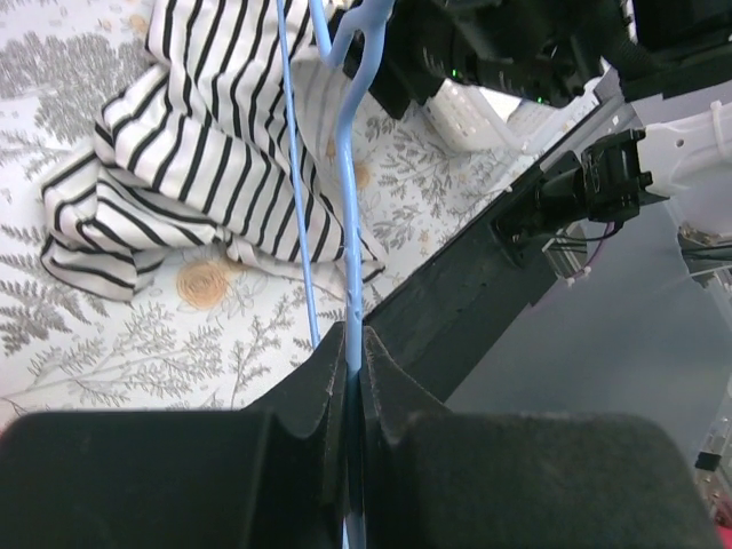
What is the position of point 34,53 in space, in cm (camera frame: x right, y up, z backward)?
(-24.4, 17.1, -33.6)

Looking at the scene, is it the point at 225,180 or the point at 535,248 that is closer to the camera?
the point at 225,180

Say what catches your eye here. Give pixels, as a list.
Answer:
- thin light-blue wire hanger [349,206]

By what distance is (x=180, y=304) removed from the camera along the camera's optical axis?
35.9 cm

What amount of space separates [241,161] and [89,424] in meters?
0.328

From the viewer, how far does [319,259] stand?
0.417 metres

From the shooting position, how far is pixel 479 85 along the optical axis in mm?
277

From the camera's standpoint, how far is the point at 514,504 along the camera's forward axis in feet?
0.097

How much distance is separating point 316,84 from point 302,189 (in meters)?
0.099

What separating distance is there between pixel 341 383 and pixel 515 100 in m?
0.509

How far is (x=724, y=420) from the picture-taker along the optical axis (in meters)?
0.711

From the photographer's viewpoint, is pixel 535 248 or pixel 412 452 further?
pixel 535 248

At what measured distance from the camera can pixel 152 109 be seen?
336mm

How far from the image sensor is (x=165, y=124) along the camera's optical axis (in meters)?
0.333

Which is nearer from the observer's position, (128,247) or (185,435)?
(185,435)

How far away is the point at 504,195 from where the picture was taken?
1.815ft

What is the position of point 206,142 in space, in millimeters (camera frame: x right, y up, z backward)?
(-109, 99, -324)

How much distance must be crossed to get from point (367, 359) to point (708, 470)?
0.801 metres
